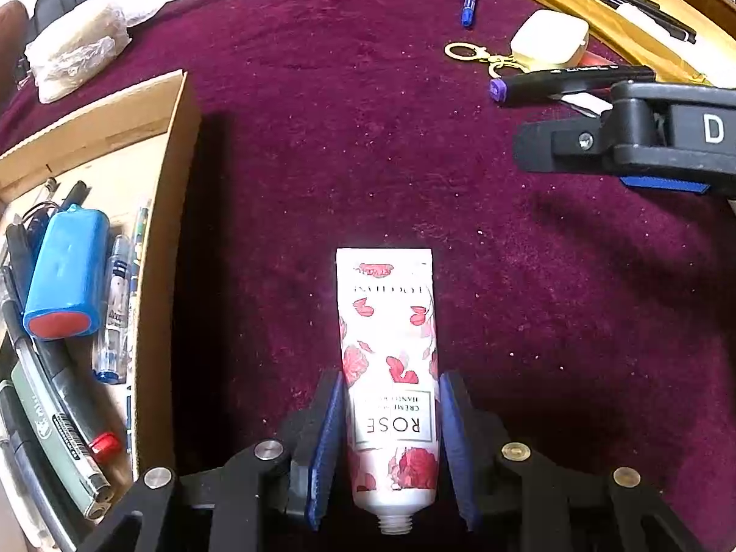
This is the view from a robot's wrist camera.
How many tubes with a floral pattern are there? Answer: One
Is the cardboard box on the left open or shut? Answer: The cardboard box is open, with its contents showing.
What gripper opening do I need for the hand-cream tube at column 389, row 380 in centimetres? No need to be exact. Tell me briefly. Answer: The hand-cream tube at column 389, row 380 measures 3 centimetres across.
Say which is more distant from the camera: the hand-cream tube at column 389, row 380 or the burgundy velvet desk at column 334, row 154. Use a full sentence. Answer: In this photo, of the hand-cream tube at column 389, row 380 and the burgundy velvet desk at column 334, row 154, the more distant one is the burgundy velvet desk.
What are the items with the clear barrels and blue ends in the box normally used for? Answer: Writing
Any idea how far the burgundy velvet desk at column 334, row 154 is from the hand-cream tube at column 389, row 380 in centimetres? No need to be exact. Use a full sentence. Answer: Measured in 3D, the distance from the burgundy velvet desk at column 334, row 154 to the hand-cream tube at column 389, row 380 is 12 centimetres.
